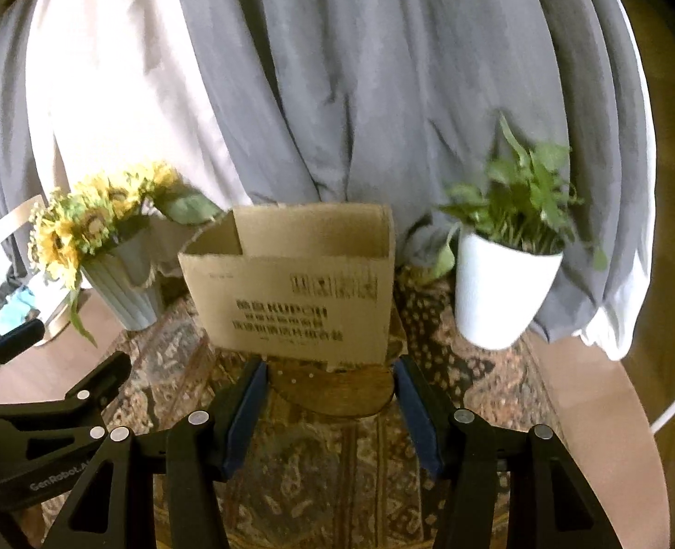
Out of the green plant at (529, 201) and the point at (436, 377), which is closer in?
the green plant at (529, 201)
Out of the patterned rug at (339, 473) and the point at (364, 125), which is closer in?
the patterned rug at (339, 473)
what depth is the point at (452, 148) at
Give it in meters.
0.383m
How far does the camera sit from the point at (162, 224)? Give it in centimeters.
45.3cm
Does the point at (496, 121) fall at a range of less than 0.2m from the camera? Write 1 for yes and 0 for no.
0
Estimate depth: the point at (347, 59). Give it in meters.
0.315m
